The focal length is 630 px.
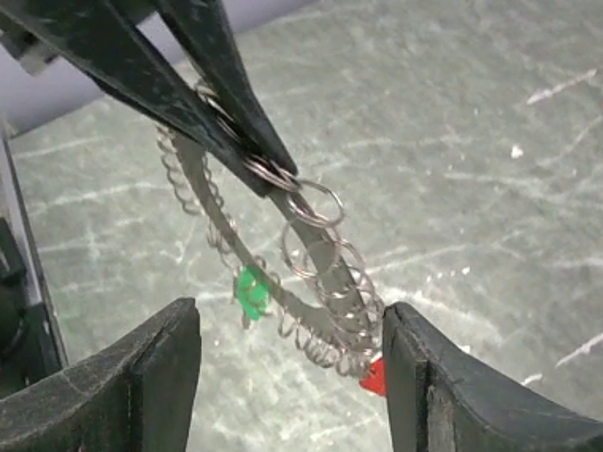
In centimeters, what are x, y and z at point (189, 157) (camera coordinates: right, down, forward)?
(-4.3, -2.6, 24.1)

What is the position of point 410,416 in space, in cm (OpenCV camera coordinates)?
(1.8, 3.1, 10.2)

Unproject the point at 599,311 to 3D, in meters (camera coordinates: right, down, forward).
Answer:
(0.225, 0.065, 0.465)

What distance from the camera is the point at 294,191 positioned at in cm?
22.4

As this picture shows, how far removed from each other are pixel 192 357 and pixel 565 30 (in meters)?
0.64

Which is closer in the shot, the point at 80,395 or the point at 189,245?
the point at 80,395

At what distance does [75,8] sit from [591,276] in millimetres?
442

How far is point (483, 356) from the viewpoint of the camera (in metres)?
0.46

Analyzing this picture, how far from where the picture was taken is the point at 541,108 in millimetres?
593

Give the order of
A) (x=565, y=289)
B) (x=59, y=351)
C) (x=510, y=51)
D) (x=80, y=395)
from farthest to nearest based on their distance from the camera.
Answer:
(x=510, y=51)
(x=59, y=351)
(x=565, y=289)
(x=80, y=395)

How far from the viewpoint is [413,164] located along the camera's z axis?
22.82 inches

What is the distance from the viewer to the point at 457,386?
89 mm

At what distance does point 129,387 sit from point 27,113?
0.71 meters

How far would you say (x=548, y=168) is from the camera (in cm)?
55.1

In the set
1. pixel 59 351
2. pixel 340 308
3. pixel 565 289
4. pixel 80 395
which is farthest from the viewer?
pixel 59 351

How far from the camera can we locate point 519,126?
58.5 cm

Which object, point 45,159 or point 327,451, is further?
point 45,159

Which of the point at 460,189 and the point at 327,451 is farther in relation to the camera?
the point at 460,189

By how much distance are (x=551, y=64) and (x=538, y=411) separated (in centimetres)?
62.0

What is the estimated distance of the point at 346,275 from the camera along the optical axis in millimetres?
228

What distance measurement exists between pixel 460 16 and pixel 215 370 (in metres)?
0.47

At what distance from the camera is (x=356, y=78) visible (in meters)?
0.66

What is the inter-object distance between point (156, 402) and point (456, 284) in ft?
1.38
